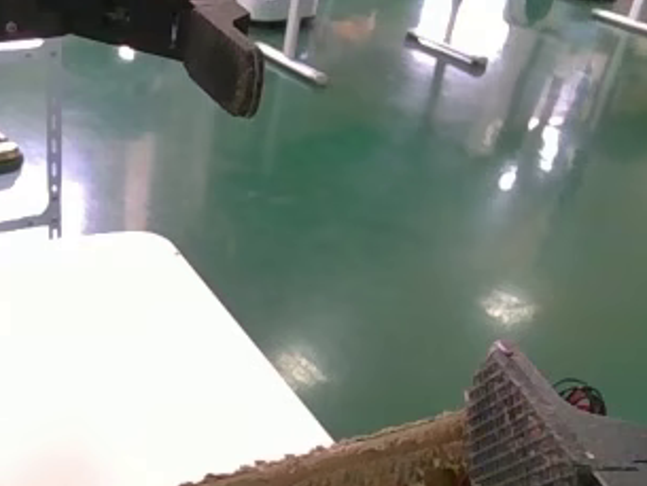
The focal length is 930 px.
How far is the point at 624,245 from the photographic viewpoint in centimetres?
283.0

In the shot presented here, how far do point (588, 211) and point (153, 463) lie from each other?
2.36 meters

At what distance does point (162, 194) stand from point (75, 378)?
184.5 cm

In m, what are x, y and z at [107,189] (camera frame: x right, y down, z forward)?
(-0.640, -0.161, 2.709)

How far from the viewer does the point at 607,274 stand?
2.67m

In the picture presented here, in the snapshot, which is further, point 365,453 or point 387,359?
point 387,359

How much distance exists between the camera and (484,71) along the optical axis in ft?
13.30

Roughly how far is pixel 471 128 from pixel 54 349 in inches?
105.22

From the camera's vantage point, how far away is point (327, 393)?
2008 millimetres

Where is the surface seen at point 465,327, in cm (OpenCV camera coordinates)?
(32.3, 20.6, 233.1)

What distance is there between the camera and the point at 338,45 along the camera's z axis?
416.0 cm

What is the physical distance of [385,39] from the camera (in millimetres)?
4290

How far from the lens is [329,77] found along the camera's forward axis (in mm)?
3830

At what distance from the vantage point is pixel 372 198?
2.88 meters

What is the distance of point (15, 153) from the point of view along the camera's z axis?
1.86m

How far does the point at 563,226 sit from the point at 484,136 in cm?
62.4

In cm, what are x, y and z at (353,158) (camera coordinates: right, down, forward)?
(8.0, -27.3, 314.7)

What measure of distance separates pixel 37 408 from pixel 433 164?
7.890 ft

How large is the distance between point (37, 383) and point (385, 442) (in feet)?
1.67
